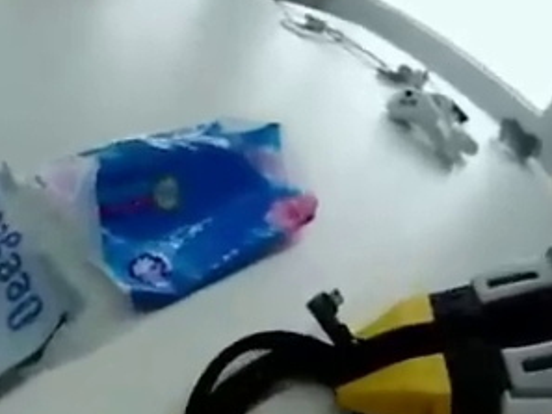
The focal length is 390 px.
**Question:** Is it point x=262, y=279 or point x=45, y=32 that's closer to the camera?
**Answer:** point x=262, y=279

**Question:** Is it point x=210, y=134 or point x=105, y=43 that's closer to the camera?
**Answer:** point x=210, y=134

**Question:** Is it point x=253, y=342 or point x=446, y=19 that's closer to the camera?
**Answer:** point x=253, y=342

**Question:** Give the depth of point x=407, y=325 relative to the camera. Give it in millimeters. Digits only.
**Answer:** 155

**Question:** Based on this photo, what's the distance between point x=210, y=134 and point x=446, y=19 (millimeters)? Digits only.
**Answer:** 2056

**Question:** Measure how far point x=262, y=279 and point x=45, y=32 are from each other. Give it in millimeters. Digits only.
**Answer:** 379

**Question:** What's the straight distance from point x=105, y=43 over to point x=253, y=342 (millimeters)? Digits only.
**Answer:** 361

